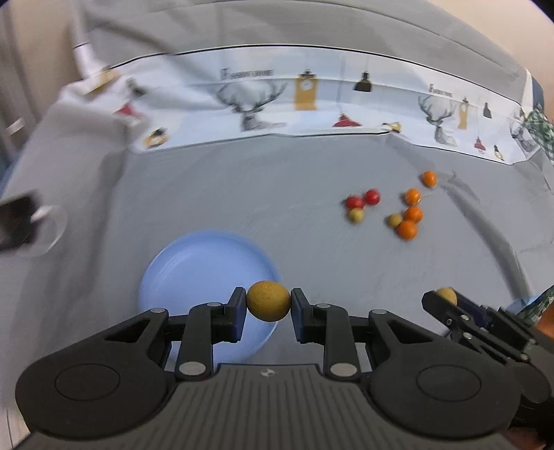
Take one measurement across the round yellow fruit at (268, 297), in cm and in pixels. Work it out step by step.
Real size: about 2.2 cm
Edges: (268, 280), (268, 321)
Size in the image = 321 - 280 = 41 px
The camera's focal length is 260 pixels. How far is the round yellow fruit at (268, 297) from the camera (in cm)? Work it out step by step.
Distance from the camera = focal length * real size / size in the image = 260 * 2.2 / 41 = 14.0 cm
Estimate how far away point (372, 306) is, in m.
0.363
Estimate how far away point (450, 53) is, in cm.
50.9
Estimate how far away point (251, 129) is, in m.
0.574
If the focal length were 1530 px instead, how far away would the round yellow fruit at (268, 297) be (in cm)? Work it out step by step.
Distance from the camera = focal length * real size / size in the image = 1530 * 2.2 / 41 = 82.1 cm
